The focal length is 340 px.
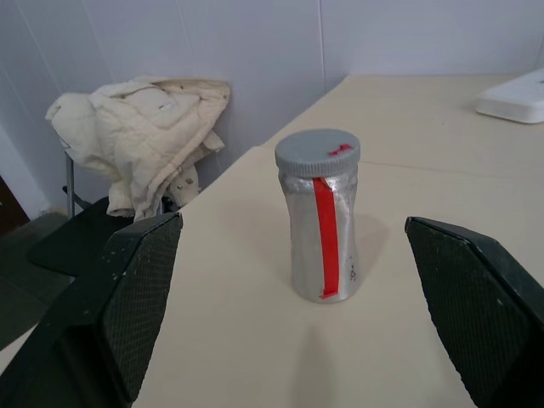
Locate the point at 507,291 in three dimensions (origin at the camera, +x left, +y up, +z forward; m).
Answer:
(-0.045, -0.017, 0.063)

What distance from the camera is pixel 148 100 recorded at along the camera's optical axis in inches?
33.21

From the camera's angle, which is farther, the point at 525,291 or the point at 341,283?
the point at 341,283

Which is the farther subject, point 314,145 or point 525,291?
point 314,145

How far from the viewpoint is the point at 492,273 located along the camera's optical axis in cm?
6.6

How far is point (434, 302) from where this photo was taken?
0.280ft

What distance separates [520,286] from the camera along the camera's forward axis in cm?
6.2

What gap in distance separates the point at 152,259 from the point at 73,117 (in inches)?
38.80

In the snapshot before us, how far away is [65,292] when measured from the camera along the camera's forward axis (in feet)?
0.202

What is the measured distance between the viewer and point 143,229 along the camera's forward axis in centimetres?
8.0

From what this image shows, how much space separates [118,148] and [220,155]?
30.5cm

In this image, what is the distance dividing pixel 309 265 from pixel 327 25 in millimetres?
624

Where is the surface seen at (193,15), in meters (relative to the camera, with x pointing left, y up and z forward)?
(0.187, 0.452, 0.801)

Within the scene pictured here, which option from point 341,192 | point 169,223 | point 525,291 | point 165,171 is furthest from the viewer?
point 165,171

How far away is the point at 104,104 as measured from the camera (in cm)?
81.4

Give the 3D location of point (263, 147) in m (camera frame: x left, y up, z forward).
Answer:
(0.009, 0.070, 0.421)

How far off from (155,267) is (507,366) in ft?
0.244

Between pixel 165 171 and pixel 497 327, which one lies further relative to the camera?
pixel 165 171

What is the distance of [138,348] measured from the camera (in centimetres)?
6.9

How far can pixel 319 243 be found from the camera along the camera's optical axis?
0.618ft

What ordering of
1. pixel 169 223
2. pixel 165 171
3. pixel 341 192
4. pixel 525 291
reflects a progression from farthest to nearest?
pixel 165 171 → pixel 341 192 → pixel 169 223 → pixel 525 291

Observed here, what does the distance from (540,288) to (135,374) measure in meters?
0.080

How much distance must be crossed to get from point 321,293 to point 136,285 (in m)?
0.150
